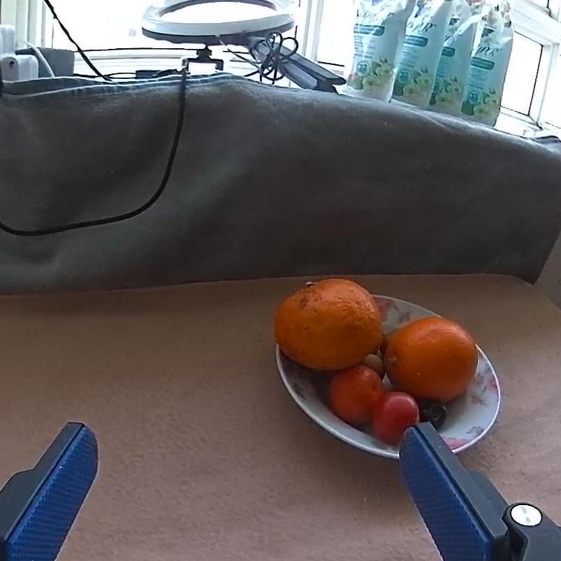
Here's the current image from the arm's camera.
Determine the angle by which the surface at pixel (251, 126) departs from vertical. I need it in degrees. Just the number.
19
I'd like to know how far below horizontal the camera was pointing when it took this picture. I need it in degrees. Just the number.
31
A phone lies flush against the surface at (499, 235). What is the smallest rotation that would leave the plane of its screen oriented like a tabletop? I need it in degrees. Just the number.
87
